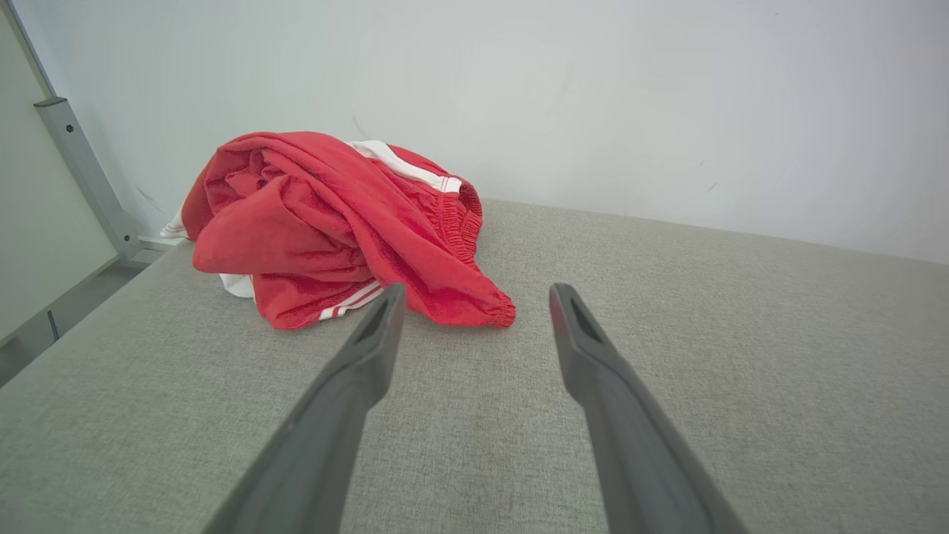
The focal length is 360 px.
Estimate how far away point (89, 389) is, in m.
0.203
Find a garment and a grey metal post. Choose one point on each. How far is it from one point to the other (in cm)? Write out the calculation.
Garment: at (334, 230), depth ≈ 21.2 cm
Grey metal post: at (82, 171), depth ≈ 57.2 cm
Offset across the image ≈ 57.5 cm
Depth offset = 57.2 − 21.2 = 36.0 cm
Total distance = √(offset across the image² + depth offset²) = √(57.5² + 36.0²) = 67.8 cm
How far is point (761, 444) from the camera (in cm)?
19.6
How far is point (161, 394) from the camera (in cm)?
20.1
